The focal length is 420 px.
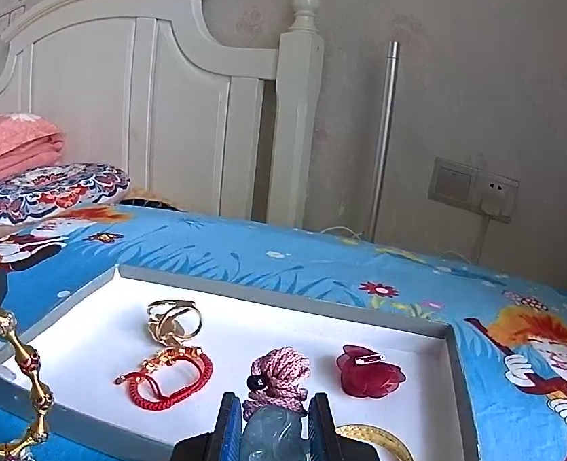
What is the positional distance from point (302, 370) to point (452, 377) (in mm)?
189

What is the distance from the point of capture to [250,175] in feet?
3.081

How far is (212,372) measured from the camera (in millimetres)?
269

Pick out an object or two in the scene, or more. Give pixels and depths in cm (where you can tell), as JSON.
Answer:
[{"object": "red cord bracelet", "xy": [170, 377]}, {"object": "white headboard", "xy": [149, 81], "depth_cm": 100.5}, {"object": "white tray", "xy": [81, 394], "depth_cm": 23.1}, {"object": "pink cord", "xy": [282, 377]}, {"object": "gold ring", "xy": [173, 322]}, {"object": "gold bamboo-link bracelet", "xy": [0, 400]}]

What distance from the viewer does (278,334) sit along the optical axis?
31.5 cm

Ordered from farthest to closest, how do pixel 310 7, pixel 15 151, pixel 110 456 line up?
1. pixel 15 151
2. pixel 310 7
3. pixel 110 456

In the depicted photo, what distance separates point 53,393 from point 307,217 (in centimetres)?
76.2

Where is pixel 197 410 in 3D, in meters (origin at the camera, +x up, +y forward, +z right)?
(-0.108, 0.234, -0.053)

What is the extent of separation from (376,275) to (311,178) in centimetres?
49.5

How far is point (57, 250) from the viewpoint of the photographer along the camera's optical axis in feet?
1.452

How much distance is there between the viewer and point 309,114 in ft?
2.799

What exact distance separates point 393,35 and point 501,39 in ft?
0.713

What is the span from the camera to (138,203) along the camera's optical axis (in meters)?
0.956

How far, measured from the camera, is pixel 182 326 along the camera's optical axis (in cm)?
31.5

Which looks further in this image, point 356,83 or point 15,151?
point 15,151

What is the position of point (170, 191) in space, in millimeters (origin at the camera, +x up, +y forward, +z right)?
(106, 1052, -289)

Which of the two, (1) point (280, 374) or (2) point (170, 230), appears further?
(2) point (170, 230)

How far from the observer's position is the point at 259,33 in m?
0.898
